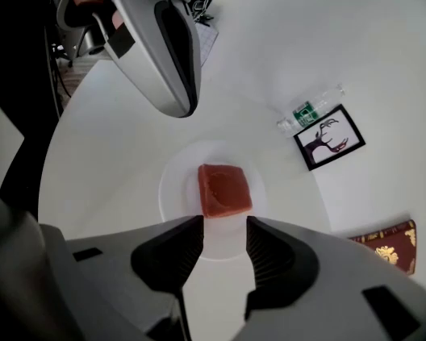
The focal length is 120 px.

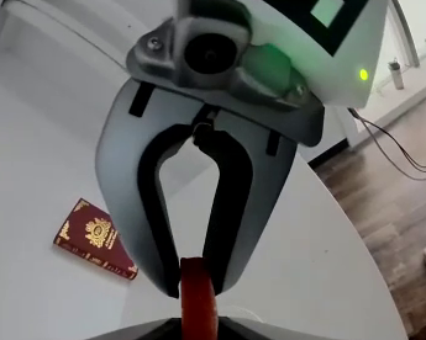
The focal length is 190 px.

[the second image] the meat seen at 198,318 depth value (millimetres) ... 58
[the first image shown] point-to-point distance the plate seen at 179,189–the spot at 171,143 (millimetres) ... 60
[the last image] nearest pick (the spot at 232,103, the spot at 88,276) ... spot at 232,103
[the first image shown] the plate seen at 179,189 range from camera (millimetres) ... 132
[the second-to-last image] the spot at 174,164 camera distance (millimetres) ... 138
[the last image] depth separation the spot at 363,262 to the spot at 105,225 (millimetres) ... 355
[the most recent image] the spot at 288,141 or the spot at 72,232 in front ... spot at 288,141
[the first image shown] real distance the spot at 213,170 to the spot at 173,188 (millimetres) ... 47
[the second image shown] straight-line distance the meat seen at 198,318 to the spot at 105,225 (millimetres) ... 582
